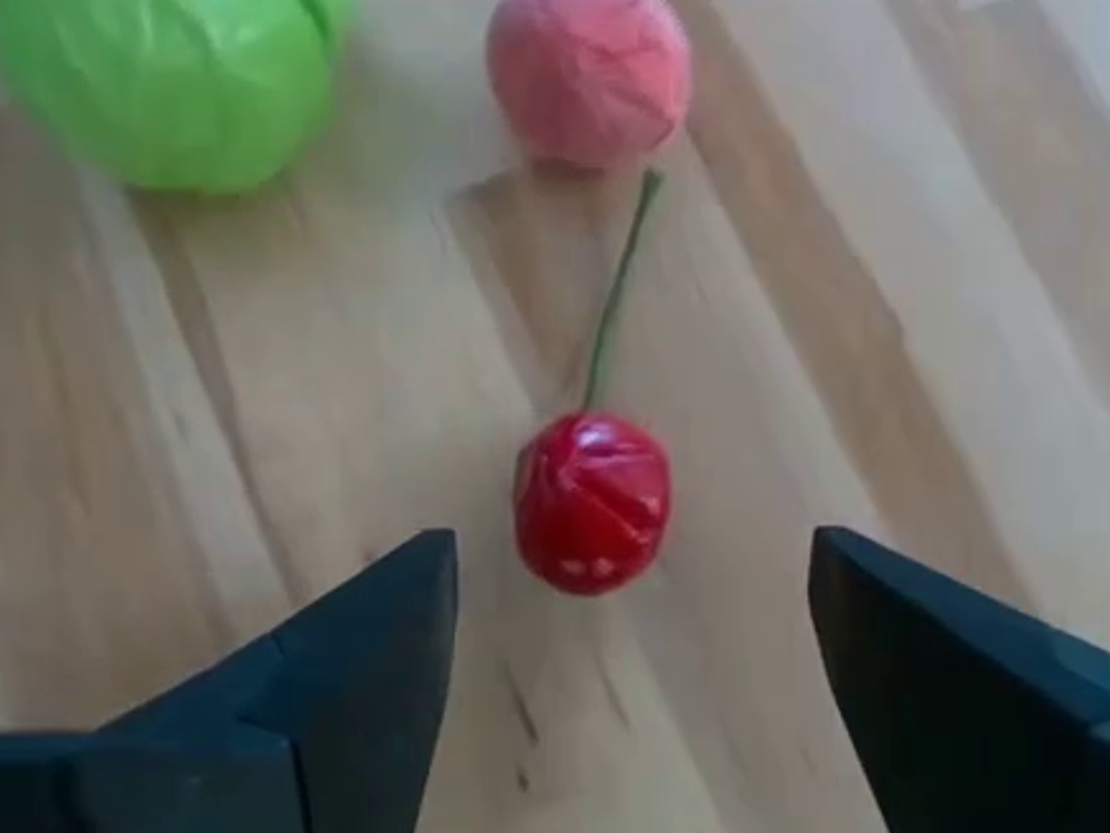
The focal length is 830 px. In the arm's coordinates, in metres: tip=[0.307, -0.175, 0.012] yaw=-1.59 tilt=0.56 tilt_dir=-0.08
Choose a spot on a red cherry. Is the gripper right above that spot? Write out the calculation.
Red cherry: at (593, 501)
Where the gripper would land: (638, 565)
Gap right in the image ≈ -0.006 m
Gap up in the image ≈ 0.009 m
Image right, in the arm's axes = (cos(yaw), sin(yaw)) = (cos(-1.59), sin(-1.59)) = (-0.019, -1.000)
Image up, in the arm's axes = (-sin(yaw), cos(yaw)) = (1.000, -0.019)
Move = gap right × image right + gap up × image up = -0.006 × (-0.019, -1.000) + 0.009 × (1.000, -0.019) = (0.009, 0.006) m
Goal = tip + move = (0.307, -0.175) + (0.009, 0.006) = (0.316, -0.169) m
Distance to move = √(0.009² + 0.006²) = 0.011 m
Lined up (within 0.02 m)? 0.011 < 0.02, so yes
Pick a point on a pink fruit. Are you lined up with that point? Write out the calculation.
Pink fruit: at (590, 62)
Where the gripper would land: (638, 565)
Gap right in the image ≈ -0.007 m
Gap up in the image ≈ 0.071 m
Image right, in the arm's axes = (cos(yaw), sin(yaw)) = (cos(-1.59), sin(-1.59)) = (-0.019, -1.000)
Image up, in the arm's axes = (-sin(yaw), cos(yaw)) = (1.000, -0.019)
Move = gap right × image right + gap up × image up = -0.007 × (-0.019, -1.000) + 0.071 × (1.000, -0.019) = (0.071, 0.006) m
Goal = tip + move = (0.307, -0.175) + (0.071, 0.006) = (0.378, -0.169) m
Distance to move = √(0.071² + 0.006²) = 0.071 m
Lined up (within 0.02 m)? 0.071 ≥ 0.02, so no
